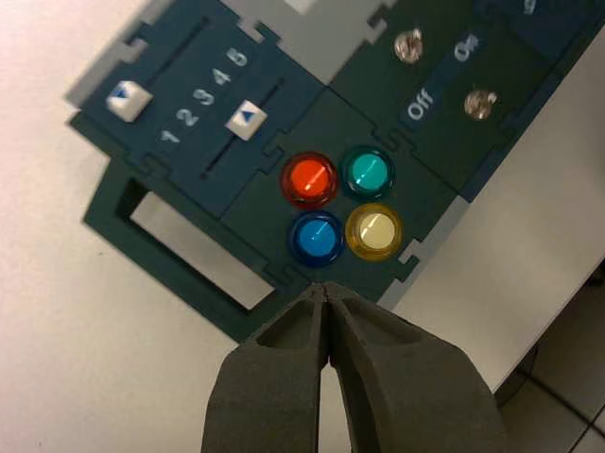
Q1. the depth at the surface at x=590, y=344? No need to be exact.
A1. 45 centimeters

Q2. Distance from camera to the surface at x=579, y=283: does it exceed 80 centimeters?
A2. no

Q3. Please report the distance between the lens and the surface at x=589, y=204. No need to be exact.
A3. 34 centimeters

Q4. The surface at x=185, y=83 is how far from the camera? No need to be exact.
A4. 23 centimeters

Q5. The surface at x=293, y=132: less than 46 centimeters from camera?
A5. yes

